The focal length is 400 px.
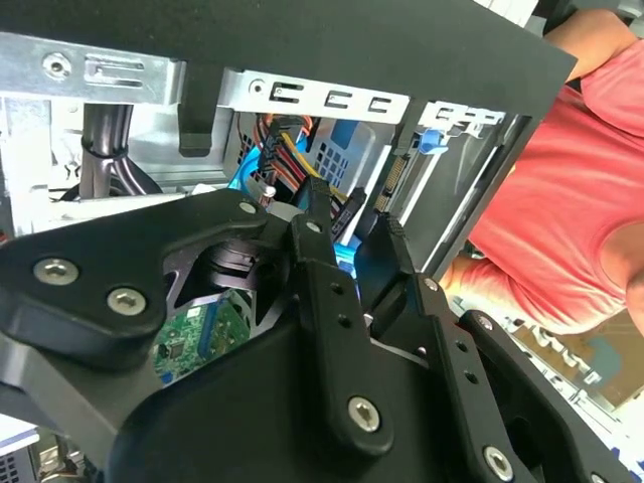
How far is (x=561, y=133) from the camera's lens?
0.712 m

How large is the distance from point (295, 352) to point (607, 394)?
295.8 centimetres

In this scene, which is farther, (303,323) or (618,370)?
(618,370)

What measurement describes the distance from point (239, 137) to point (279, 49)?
0.206 meters

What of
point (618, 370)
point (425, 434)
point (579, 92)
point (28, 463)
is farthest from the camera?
point (618, 370)

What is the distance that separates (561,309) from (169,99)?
33.68 inches

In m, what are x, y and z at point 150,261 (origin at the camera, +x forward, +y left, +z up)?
(0.076, 0.033, -0.004)

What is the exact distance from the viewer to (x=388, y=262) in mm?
133

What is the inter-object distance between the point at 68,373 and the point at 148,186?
0.360 feet

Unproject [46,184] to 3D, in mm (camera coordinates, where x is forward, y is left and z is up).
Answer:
(99, 68, 14)

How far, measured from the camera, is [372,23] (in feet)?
0.390

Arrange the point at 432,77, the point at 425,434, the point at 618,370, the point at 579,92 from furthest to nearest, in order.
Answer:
the point at 618,370, the point at 579,92, the point at 432,77, the point at 425,434

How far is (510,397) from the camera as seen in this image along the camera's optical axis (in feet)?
0.318

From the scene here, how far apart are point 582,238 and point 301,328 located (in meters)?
0.781

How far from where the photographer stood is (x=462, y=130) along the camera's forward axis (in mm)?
223

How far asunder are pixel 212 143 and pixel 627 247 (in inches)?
26.91

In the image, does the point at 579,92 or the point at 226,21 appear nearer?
the point at 226,21

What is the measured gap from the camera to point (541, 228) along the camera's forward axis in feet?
2.449

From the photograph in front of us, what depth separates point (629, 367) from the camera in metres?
2.391

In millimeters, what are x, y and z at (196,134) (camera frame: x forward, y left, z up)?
(108, 33, 29)

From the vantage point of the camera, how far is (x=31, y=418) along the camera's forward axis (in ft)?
0.221

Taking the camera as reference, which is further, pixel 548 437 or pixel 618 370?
pixel 618 370

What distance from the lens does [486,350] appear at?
10.7 cm
